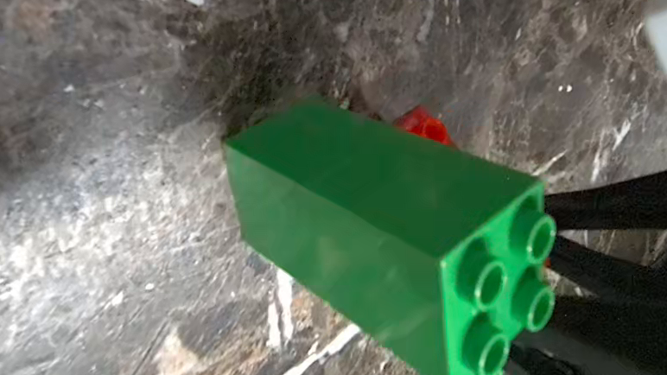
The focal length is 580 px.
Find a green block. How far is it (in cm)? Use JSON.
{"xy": [416, 235], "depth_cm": 10.9}
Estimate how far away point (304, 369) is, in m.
0.198
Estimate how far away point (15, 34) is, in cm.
12.0
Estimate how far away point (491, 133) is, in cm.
24.1
